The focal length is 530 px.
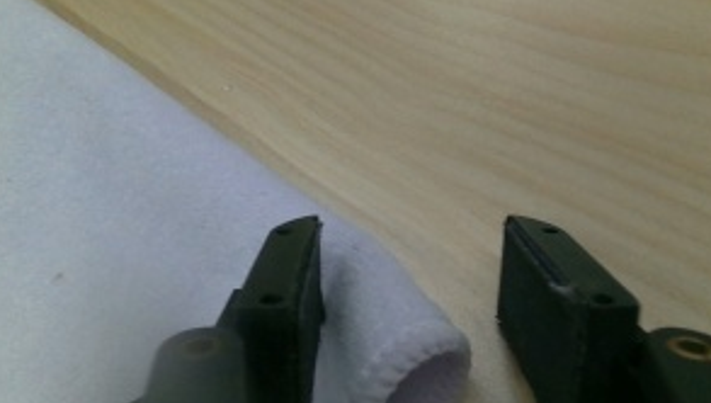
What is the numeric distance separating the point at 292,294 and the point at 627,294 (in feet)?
0.150

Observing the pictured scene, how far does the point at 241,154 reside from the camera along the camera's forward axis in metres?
0.134

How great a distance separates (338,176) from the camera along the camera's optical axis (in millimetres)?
144

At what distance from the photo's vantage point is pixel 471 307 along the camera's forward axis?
0.117 metres

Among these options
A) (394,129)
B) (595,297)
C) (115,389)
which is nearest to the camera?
(595,297)

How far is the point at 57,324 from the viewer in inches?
4.85

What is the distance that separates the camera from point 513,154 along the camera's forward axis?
0.134 meters

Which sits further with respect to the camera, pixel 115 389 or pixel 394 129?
pixel 394 129

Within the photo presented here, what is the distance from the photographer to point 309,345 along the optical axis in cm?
7.9

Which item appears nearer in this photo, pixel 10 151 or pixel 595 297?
pixel 595 297

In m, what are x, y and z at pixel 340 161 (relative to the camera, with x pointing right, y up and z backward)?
(-0.004, 0.011, -0.146)

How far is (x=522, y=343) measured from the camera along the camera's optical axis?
8.7cm

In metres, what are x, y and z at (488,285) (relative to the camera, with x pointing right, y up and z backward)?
(0.030, -0.019, -0.119)

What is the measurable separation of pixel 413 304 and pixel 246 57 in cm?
11.8

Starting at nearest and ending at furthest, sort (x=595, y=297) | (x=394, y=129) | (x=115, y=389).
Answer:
(x=595, y=297) → (x=115, y=389) → (x=394, y=129)

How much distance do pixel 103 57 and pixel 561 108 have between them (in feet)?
0.473

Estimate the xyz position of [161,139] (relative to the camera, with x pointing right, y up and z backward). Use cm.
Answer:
(-5.3, 1.7, -14.7)

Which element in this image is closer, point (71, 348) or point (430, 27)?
point (71, 348)

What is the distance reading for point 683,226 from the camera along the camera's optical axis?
115 millimetres

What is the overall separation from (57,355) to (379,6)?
0.134 metres

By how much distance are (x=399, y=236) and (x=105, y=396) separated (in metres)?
0.074

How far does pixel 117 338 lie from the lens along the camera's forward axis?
0.378 feet

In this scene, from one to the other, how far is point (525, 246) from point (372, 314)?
0.092ft
